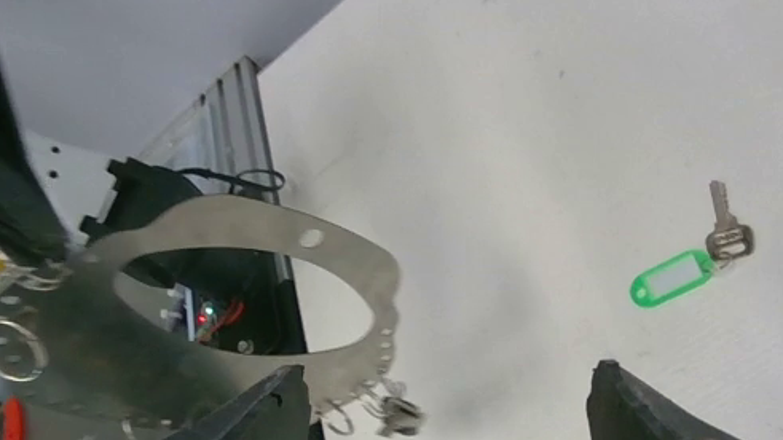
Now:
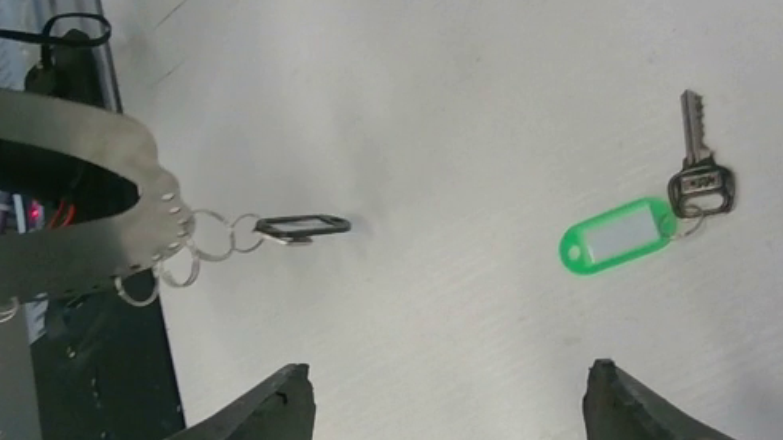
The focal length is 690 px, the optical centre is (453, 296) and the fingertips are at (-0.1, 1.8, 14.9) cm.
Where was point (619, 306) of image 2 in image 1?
[676, 326]
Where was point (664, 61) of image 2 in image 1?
[696, 164]
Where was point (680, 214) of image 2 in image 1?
[716, 258]
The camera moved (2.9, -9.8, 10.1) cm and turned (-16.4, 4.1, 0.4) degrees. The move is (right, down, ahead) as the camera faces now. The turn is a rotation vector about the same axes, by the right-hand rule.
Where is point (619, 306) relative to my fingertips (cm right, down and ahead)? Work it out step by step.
In image 1: (676, 326)
Lens distortion: small
Corrected for the turn = (676, 326) rotated by (16.4, -4.1, -0.4) degrees = (627, 125)
Parallax in y = 125 − 306 = -181 px
Pixels from centre = 125 − 296 = -171 px
Depth = (focal length × move down − pixels from centre × move ahead) ÷ parallax = (690 × (-9.8) − (-171) × 10.1) ÷ (-181) = (-6762 − (-1727.1)) ÷ (-181) = -5034.9 ÷ (-181) = 27.8 cm
Right of the camera = (x − centre x) × depth ÷ focal length = (619 − 453) × 27.8 ÷ 690 = 6.7 cm
Down from the camera = (y − centre y) × depth ÷ focal length = (306 − 296) × 27.8 ÷ 690 = 0.4 cm
From the fingertips = (right, down, depth) − fingertips = (6.7, 0.4, 27.8) − (-0.1, 1.8, 14.9) = (6.8, -1.4, 12.9) cm
Would the fingertips close on that exact spot? no
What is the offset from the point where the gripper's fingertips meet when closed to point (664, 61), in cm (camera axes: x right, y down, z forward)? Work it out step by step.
In image 1: (696, 164)
Lens distortion: small
Corrected for the turn = (696, 164) rotated by (16.4, -4.1, -0.4) degrees = (662, -55)
Parallax in y = -55 − 61 = -116 px
Pixels from centre = -55 − 296 = -351 px
Depth = (focal length × move down − pixels from centre × move ahead) ÷ parallax = (690 × (-9.8) − (-351) × 10.1) ÷ (-116) = (-6762 − (-3545.1)) ÷ (-116) = -3216.9 ÷ (-116) = 27.7 cm
Right of the camera = (x − centre x) × depth ÷ focal length = (664 − 453) × 27.7 ÷ 690 = 8.5 cm
Down from the camera = (y − centre y) × depth ÷ focal length = (61 − 296) × 27.7 ÷ 690 = -9.4 cm
From the fingertips = (right, down, depth) − fingertips = (8.5, -9.4, 27.7) − (-0.1, 1.8, 14.9) = (8.6, -11.2, 12.8) cm
Would the fingertips close on that exact spot? no
